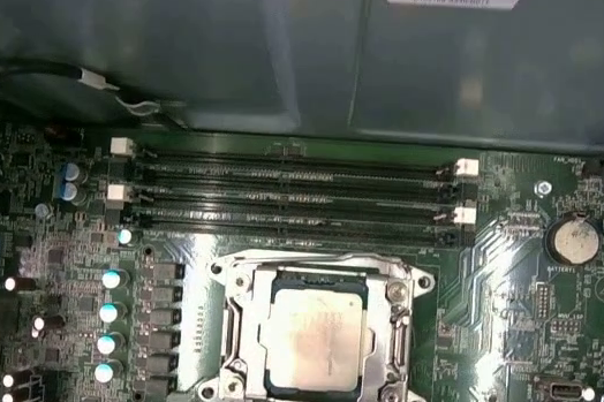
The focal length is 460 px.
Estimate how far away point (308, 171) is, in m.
0.207
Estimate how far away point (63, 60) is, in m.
0.155
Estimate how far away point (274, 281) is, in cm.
20.3
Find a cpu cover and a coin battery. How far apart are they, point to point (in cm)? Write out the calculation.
Cpu cover: pixel (315, 273), depth ~ 20.6 cm
Coin battery: pixel (572, 237), depth ~ 20.2 cm
Offset in the image plane ~ 11.6 cm
Depth offset = 20.6 - 20.2 = 0.4 cm
Straight-line distance = sqrt(offset in the image plane**2 + depth offset**2) = sqrt(11.6**2 + 0.4**2) = 11.6 cm
